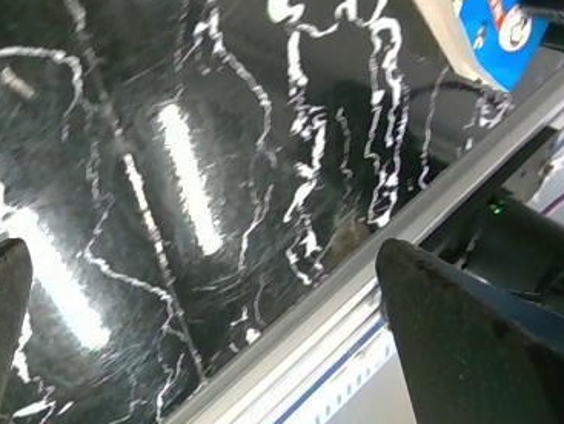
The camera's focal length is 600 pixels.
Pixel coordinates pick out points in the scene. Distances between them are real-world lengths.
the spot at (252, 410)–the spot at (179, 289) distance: 15 cm
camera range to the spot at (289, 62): 22 cm
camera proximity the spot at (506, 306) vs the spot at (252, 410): the spot at (506, 306)
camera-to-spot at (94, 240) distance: 20 cm
